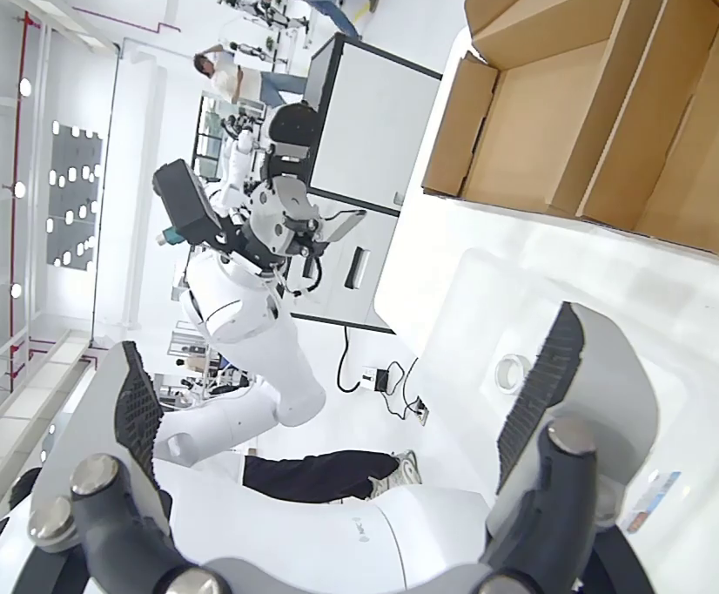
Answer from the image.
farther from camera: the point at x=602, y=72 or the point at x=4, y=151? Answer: point at x=4, y=151
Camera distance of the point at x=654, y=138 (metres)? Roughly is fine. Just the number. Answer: 0.37
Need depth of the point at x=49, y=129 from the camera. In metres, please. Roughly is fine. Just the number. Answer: 5.41
